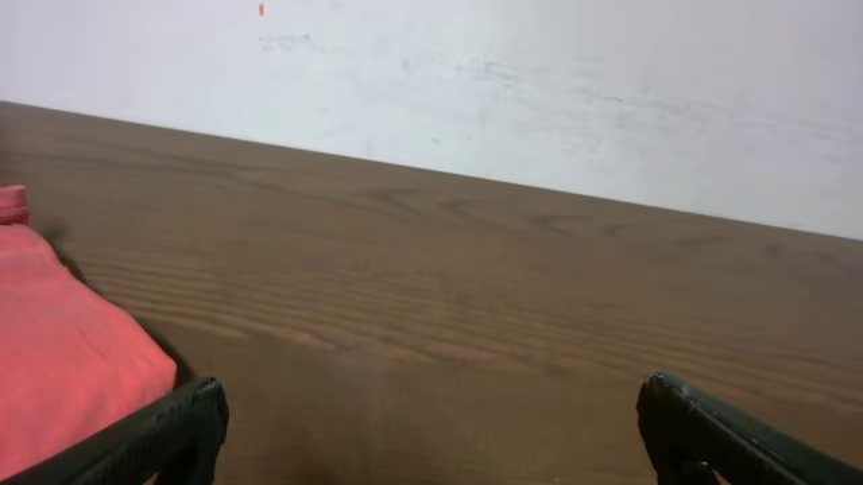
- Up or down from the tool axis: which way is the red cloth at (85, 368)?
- Go down.
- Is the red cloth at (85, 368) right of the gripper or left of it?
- Hmm, left.
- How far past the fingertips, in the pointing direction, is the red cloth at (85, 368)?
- 9.4 centimetres from the fingertips.
